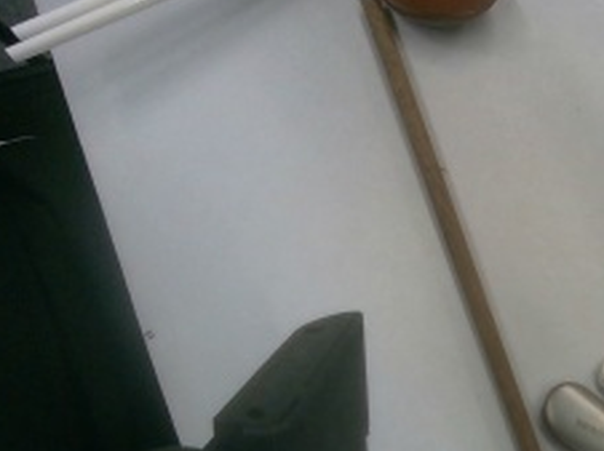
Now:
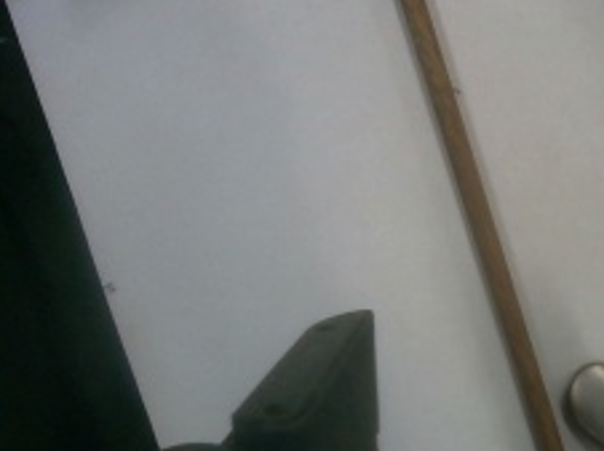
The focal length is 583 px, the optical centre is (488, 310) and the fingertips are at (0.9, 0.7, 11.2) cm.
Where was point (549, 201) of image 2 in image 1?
[521, 254]
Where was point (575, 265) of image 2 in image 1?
[545, 304]
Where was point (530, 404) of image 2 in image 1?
[512, 419]
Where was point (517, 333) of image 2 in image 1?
[499, 359]
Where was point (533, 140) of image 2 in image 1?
[506, 206]
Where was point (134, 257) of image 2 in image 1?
[171, 308]
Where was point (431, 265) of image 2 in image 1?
[424, 307]
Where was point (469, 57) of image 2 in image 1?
[452, 143]
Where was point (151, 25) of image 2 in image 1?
[185, 119]
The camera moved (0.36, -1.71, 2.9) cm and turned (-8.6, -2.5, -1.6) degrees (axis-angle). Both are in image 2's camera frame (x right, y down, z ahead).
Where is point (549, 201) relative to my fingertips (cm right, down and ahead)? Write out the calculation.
Match in image 1: (521, 254)
Lens distortion: small
Corrected for the turn = (521, 254) rotated by (8.6, 2.5, 1.6) degrees = (551, 165)
Shift in y = 165 - 201 = -36 px
Pixels from centre = 165 - 310 = -145 px
Depth = (focal length · move down - pixels from centre · move ahead) / shift = (583 · (-1.71) - (-145) · 2.9) / (-36) = (-996.93 - (-420.5)) / (-36) = -576.43 / (-36) = 16.0 cm
Right of the camera = (x - centre x) · depth / focal length = (549 - 488) · 16.0 / 583 = 1.7 cm
Down from the camera = (y - centre y) · depth / focal length = (201 - 310) · 16.0 / 583 = -3.0 cm
From the fingertips = (right, down, depth) - fingertips = (1.7, -3.0, 16.0) - (0.9, 0.7, 11.2) = (0.8, -3.7, 4.8) cm
Between the fingers? no
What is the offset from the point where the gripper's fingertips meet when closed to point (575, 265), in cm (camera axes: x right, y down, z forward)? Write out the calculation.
Match in image 1: (545, 304)
Lens distortion: small
Corrected for the turn = (545, 304) rotated by (8.6, 2.5, 1.6) degrees = (573, 217)
Shift in y = 217 - 265 = -48 px
Pixels from centre = 217 - 310 = -93 px
Depth = (focal length · move down - pixels from centre · move ahead) / shift = (583 · (-1.71) - (-93) · 2.9) / (-48) = (-996.93 - (-269.7)) / (-48) = -727.23 / (-48) = 15.2 cm
Right of the camera = (x - centre x) · depth / focal length = (575 - 488) · 15.2 / 583 = 2.3 cm
Down from the camera = (y - centre y) · depth / focal length = (265 - 310) · 15.2 / 583 = -1.2 cm
From the fingertips = (right, down, depth) - fingertips = (2.3, -1.2, 15.2) - (0.9, 0.7, 11.2) = (1.4, -1.9, 4.0) cm
Between the fingers? no
